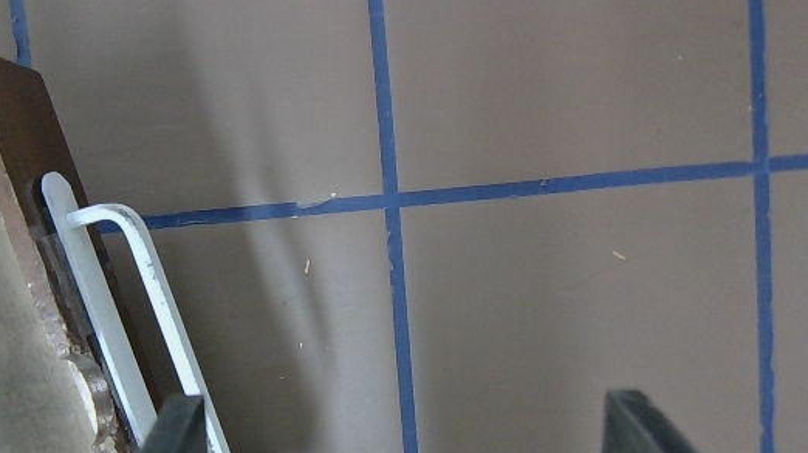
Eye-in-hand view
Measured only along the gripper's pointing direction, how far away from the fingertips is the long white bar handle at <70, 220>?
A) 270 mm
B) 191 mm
B) 191 mm
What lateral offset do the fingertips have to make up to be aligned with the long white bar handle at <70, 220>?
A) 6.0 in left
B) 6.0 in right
A) 6.0 in left
